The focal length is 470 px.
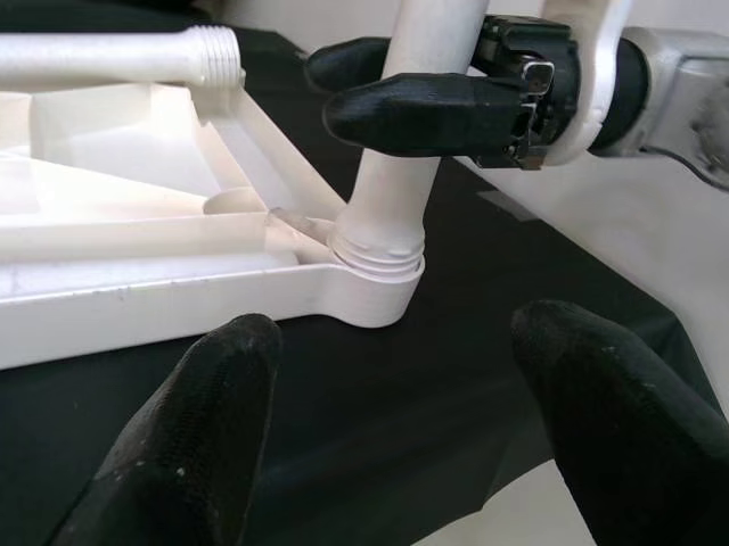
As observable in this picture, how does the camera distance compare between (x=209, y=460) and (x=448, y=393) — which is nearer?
(x=209, y=460)

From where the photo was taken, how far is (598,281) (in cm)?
41.8

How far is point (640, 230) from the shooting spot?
425 millimetres

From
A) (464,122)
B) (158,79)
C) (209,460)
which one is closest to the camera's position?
(209,460)

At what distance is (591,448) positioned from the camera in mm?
72

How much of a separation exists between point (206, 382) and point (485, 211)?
447 mm

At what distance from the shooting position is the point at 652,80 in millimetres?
206

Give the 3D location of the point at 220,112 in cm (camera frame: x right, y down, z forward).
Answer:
(-14.3, -15.7, 45.0)

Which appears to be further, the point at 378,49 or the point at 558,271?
the point at 558,271

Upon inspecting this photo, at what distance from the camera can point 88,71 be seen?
1.192 ft

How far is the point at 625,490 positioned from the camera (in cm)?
6.5

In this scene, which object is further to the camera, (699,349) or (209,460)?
(699,349)

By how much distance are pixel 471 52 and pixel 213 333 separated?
0.185 m

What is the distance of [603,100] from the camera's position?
194 mm

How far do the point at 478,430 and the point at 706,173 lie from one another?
0.587ft

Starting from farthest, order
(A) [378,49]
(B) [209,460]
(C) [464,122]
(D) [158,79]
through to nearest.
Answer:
(D) [158,79]
(A) [378,49]
(C) [464,122]
(B) [209,460]

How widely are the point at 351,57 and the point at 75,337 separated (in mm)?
193

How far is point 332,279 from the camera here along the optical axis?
0.907ft

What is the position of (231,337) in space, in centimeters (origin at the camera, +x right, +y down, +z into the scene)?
(-2.4, 1.2, 8.4)

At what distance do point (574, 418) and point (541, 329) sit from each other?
0.72 inches

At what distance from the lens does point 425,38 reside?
0.680 ft

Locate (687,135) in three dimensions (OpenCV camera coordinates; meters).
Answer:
(0.152, -0.065, 0.216)

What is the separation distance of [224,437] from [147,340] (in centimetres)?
19.3
